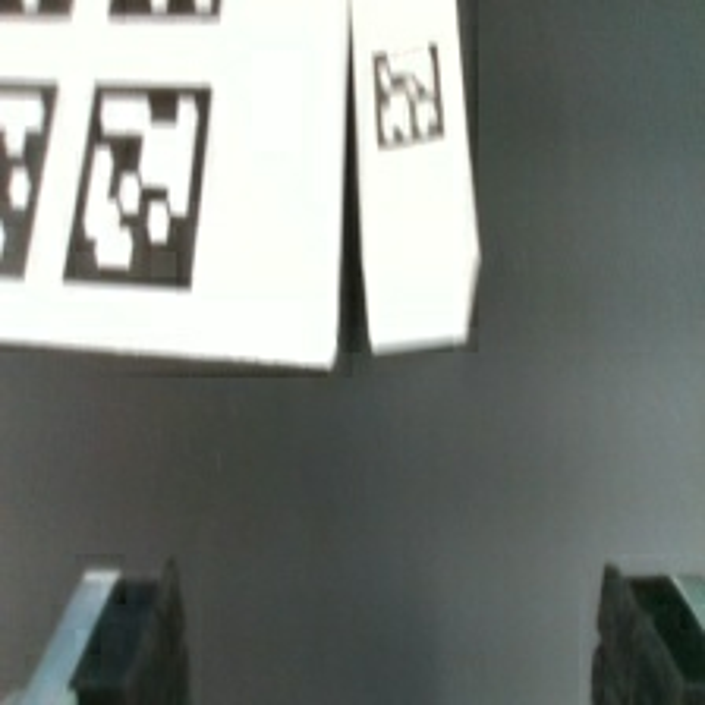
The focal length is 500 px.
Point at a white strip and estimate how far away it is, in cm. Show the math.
Position in the image: (417, 196)
Edges: (359, 177), (469, 171)
Size in the image = sqrt((469 - 359)**2 + (177 - 171)**2) = 110 px
Real size ~ 3.0 cm
Depth = focal length * real size / size in the image = 500 * 3.0 / 110 = 13.6 cm
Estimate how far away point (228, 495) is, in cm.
15.5
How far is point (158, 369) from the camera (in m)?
0.165
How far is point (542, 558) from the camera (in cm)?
14.4
